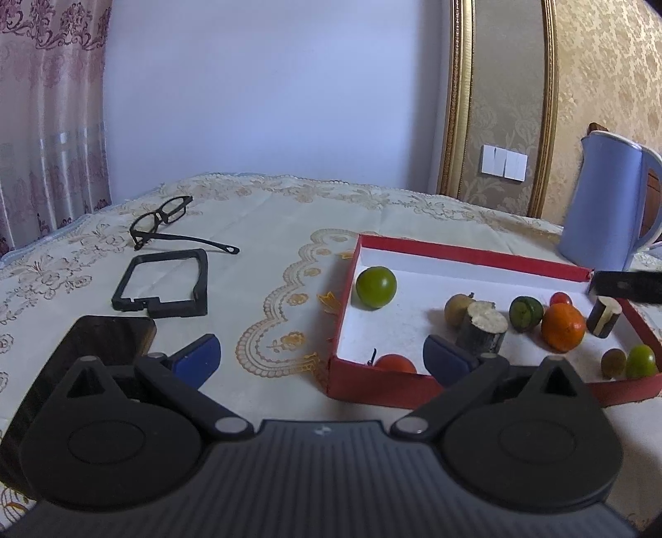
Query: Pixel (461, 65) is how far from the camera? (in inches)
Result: Roughly 27 in
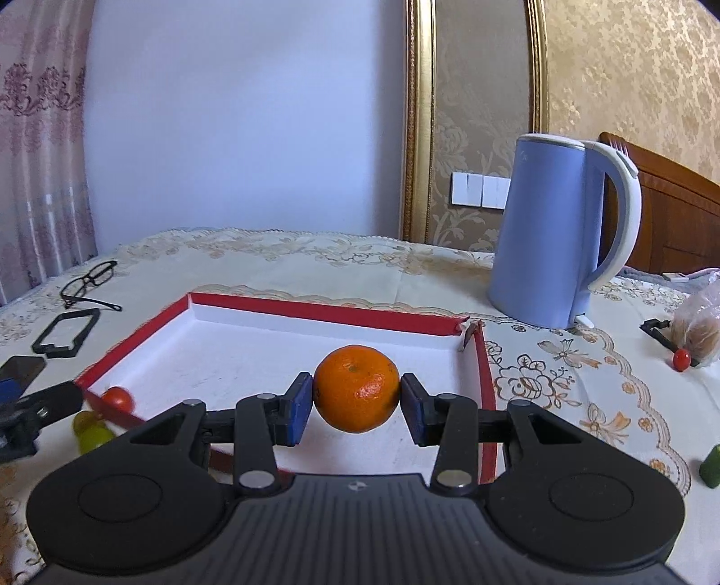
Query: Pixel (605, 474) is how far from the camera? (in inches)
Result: Roughly 2 in
